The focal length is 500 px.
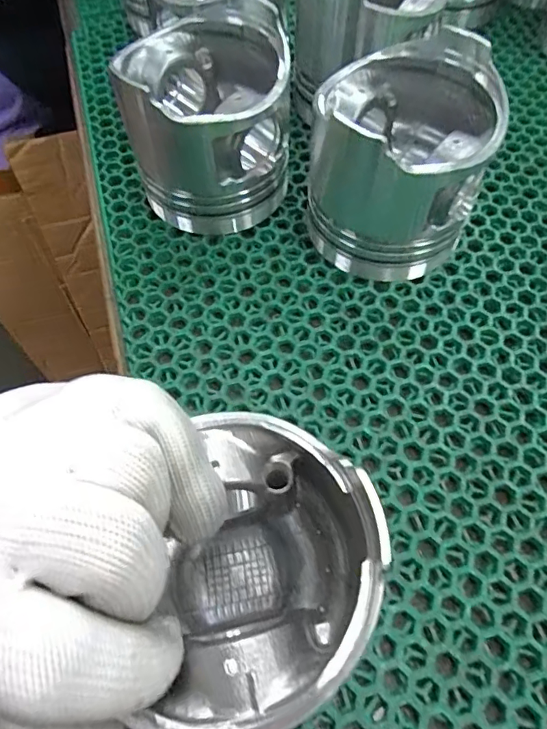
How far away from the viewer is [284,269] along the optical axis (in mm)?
287

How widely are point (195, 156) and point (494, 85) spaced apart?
146 mm

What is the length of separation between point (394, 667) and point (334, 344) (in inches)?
5.79

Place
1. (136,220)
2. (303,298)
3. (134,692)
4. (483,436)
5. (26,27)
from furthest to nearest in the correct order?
(26,27), (136,220), (303,298), (483,436), (134,692)

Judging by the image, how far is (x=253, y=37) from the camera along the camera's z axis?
27.5cm

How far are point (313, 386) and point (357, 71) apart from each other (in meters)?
0.162

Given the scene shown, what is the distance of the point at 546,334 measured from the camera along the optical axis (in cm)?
26.2

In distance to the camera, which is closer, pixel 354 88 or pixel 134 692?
pixel 134 692

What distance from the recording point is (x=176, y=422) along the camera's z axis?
0.148m

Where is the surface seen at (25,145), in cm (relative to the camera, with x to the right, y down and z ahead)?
(-26.7, -23.7, 53.4)

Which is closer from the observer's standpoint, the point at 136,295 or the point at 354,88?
the point at 354,88

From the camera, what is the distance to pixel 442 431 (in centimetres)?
23.8

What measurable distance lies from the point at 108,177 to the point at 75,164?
0.285m

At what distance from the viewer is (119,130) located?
1.127 ft

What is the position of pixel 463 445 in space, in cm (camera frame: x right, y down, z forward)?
(9.0, 3.8, 23.4)

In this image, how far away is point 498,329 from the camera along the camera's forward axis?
26.3 centimetres

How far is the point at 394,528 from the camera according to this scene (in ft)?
0.717

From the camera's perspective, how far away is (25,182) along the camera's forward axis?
1.823 feet

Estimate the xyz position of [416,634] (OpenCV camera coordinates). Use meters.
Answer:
(0.057, 0.108, 0.198)

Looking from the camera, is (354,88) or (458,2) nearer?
(354,88)

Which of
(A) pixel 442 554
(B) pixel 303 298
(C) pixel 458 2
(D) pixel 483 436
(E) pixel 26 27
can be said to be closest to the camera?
(A) pixel 442 554

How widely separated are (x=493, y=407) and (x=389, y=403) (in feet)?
0.165

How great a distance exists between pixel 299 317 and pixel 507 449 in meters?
0.123
